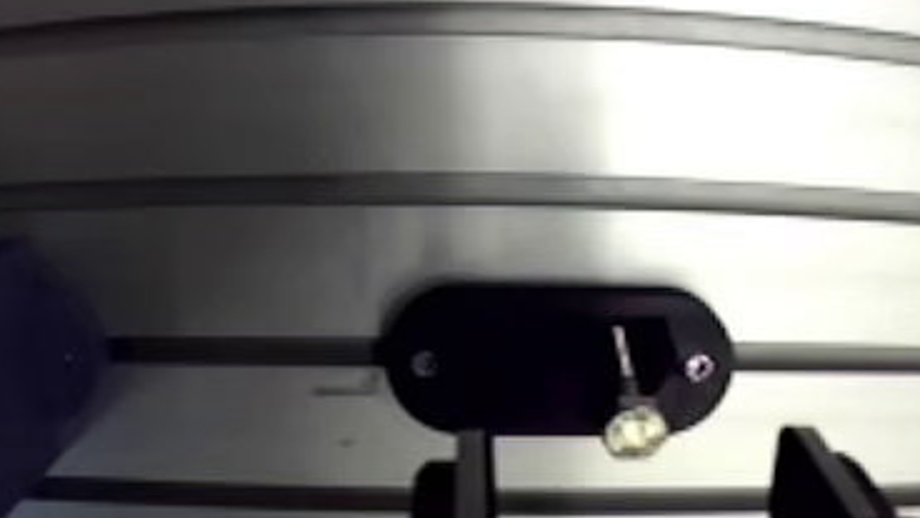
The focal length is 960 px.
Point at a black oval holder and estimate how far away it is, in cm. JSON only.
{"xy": [516, 359], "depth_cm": 27.7}
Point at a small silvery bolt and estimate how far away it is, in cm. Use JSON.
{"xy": [633, 434], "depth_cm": 24.6}
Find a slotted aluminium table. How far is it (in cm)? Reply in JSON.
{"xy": [413, 111], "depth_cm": 26.8}
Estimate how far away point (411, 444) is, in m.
0.301
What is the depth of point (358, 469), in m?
0.304
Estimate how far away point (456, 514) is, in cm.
14.5
